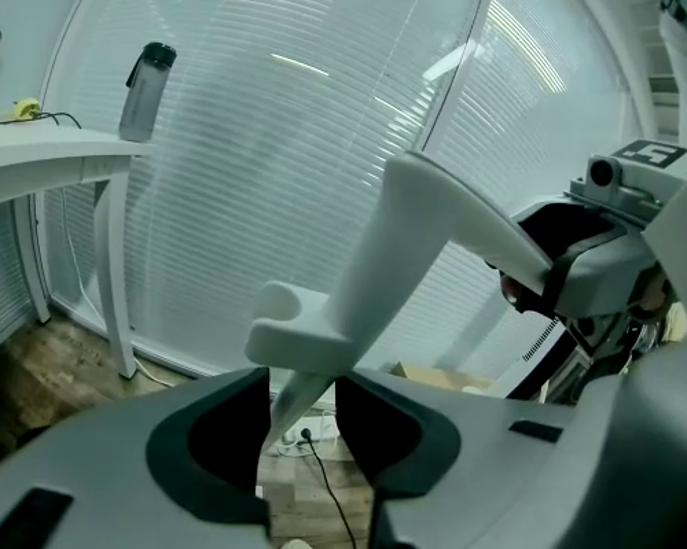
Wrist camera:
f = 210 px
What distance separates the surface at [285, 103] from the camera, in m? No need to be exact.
0.35 m
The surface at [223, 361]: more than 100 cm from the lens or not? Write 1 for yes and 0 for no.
0
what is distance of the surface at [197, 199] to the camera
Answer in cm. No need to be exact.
40 cm
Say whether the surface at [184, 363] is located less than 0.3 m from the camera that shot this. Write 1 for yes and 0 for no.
0
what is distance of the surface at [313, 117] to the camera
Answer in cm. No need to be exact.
37 cm
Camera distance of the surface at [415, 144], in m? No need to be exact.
0.44 m
